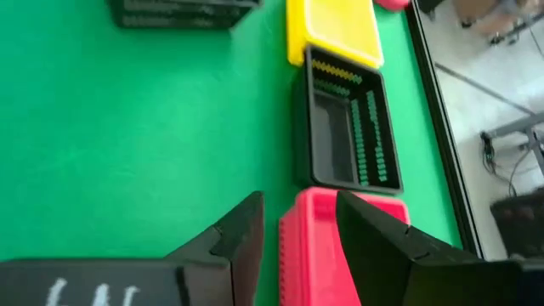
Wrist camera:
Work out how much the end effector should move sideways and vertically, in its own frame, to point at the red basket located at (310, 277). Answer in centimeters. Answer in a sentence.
The sideways and vertical offset from the gripper's axis to the red basket located at (310, 277) is 1.4 centimetres right and 9.1 centimetres down.
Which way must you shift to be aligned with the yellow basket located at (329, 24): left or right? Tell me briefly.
Should be right.
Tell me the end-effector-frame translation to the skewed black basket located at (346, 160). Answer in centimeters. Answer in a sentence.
Move 7.4 centimetres right, 6.6 centimetres down and 20.7 centimetres forward.
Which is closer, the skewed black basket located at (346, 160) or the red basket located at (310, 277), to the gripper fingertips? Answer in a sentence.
Closest is the red basket.
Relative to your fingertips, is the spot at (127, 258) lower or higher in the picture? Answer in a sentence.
In the picture, the spot at (127, 258) appears lower than the fingertips.
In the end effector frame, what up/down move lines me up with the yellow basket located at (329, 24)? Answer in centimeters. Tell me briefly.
9.2 centimetres up relative to the gripper axis.
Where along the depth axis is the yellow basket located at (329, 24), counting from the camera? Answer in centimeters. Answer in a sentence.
Its depth is about 39.5 centimetres.
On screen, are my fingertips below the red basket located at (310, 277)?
No.
